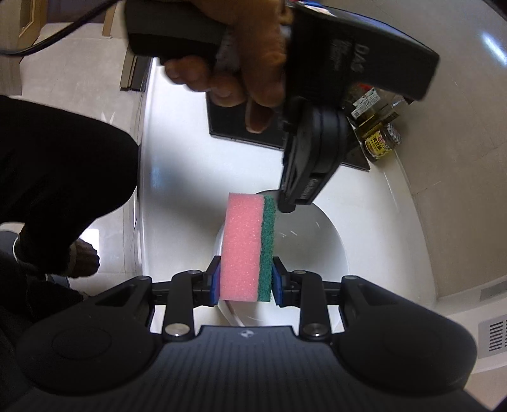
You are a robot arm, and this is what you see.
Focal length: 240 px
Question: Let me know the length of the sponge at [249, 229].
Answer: 6.2 centimetres

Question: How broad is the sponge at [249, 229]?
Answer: 2.9 centimetres

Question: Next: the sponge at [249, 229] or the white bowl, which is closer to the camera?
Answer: the sponge

